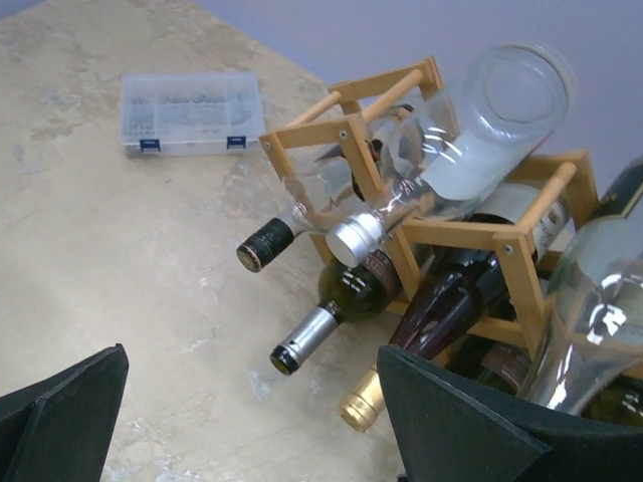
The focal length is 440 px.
Measured against the claw, the black cap at pixel (267, 243) lies right.
Right now, the label at pixel (634, 180) is 0.353 meters from the gripper tips.
Measured from the fingertips, the wine rack at pixel (560, 173) is 0.330 meters away.
The gripper's remaining advance to be level with the black cap at pixel (267, 243) is 0.196 meters.
